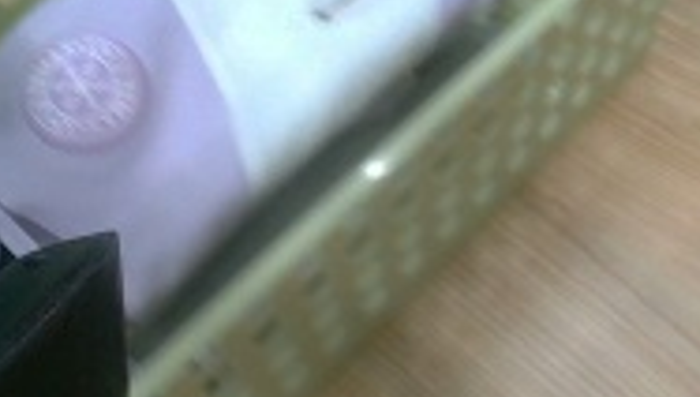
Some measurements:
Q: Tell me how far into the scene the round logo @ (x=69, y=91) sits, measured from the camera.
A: 202 millimeters.
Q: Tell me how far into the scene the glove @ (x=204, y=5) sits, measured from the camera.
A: 212 millimeters.
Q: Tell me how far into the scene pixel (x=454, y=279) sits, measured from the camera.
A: 241 millimeters.
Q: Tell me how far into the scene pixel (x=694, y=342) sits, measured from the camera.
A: 221 millimeters.
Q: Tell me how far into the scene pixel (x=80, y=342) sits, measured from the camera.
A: 80 millimeters.
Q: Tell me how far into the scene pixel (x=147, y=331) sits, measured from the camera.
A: 195 millimeters.
